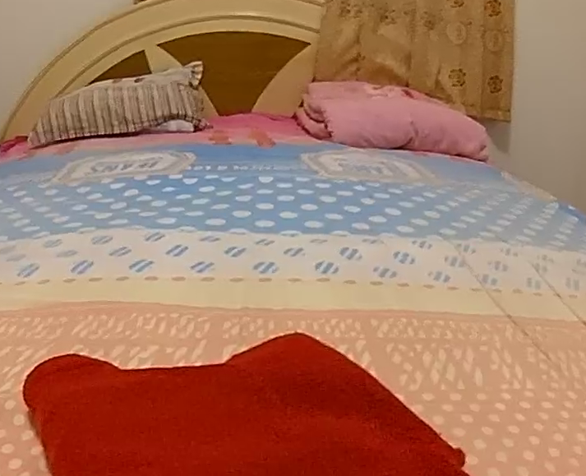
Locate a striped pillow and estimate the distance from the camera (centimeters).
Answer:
[121, 108], 157.8 centimeters

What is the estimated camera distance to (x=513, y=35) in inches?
73.87

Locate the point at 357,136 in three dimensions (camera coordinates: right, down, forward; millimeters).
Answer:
(192, -304, 1451)

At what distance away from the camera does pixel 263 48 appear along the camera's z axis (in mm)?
1826

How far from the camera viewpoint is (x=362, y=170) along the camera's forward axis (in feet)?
3.771

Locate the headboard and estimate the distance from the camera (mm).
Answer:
(169, 31), 1773 mm

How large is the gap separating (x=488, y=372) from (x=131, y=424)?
0.309 m

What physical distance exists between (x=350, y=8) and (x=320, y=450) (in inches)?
72.43

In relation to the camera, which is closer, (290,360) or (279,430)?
(279,430)

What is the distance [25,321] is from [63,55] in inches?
65.61

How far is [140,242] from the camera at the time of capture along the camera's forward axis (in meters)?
0.638

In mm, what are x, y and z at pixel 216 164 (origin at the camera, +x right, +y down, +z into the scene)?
(-168, -168, 1122)

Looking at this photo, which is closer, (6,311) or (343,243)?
(6,311)

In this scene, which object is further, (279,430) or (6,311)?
(6,311)

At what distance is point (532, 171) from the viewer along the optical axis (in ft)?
6.967

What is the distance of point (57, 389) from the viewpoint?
29.1 cm

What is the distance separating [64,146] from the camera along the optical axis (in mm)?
1441

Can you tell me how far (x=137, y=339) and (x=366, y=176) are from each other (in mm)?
768

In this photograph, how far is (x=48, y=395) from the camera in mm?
286
